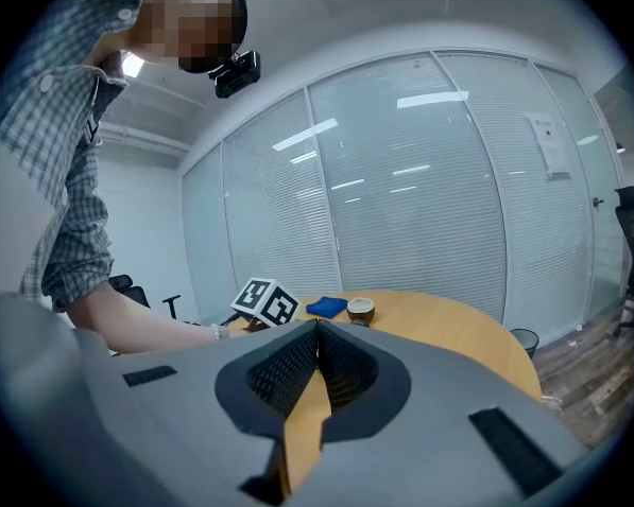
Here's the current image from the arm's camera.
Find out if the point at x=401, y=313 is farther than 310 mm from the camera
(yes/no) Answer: yes
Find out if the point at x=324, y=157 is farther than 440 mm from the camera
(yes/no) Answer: yes
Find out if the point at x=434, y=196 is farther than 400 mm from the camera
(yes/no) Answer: yes
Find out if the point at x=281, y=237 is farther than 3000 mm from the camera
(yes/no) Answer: no
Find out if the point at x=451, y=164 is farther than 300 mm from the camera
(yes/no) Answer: yes
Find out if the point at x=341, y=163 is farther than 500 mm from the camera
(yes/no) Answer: yes
